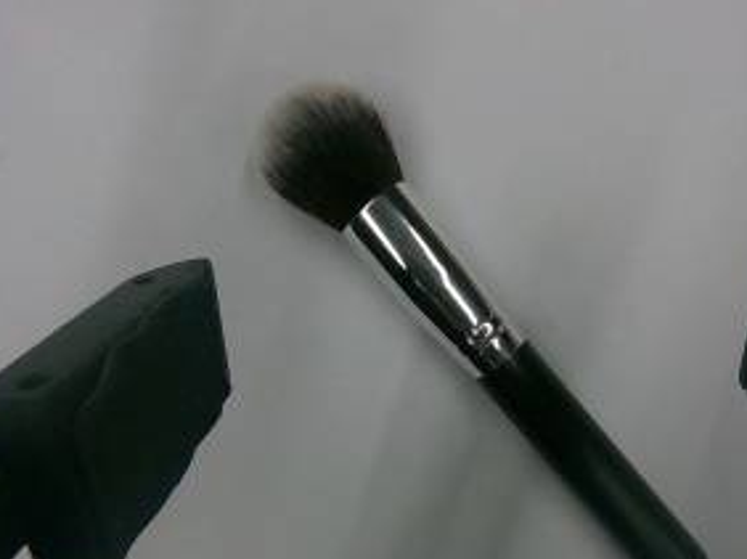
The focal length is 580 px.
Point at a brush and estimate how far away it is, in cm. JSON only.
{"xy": [329, 165], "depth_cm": 13.8}
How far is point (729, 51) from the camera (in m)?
0.155
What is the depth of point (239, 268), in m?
0.160
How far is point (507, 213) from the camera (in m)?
0.157
